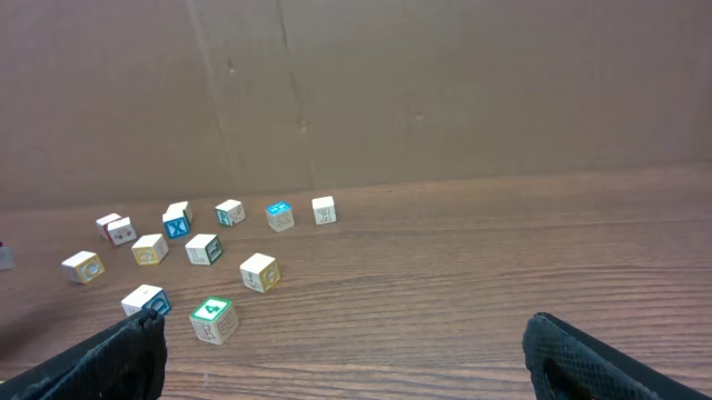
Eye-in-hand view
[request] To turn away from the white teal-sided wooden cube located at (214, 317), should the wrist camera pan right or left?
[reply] right
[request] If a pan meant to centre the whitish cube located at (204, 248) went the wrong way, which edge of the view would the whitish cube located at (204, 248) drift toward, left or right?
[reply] left
